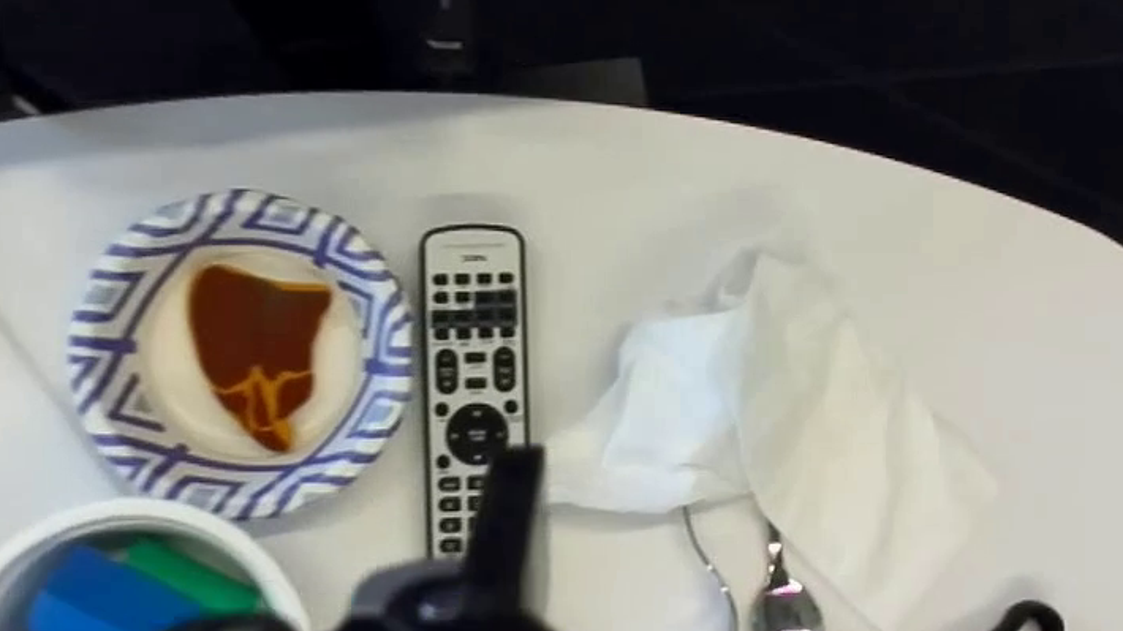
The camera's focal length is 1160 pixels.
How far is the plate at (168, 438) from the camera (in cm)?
51.1
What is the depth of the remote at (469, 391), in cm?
55.8
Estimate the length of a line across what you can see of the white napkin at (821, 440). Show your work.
Actual size: about 21.5 cm
Edge pixels: (619, 360), (985, 505)
Size in the image = sqrt((985 - 619)^2 + (505 - 360)^2) = 394 px
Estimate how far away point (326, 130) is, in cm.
57.0
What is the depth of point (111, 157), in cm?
55.4
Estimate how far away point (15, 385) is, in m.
0.537
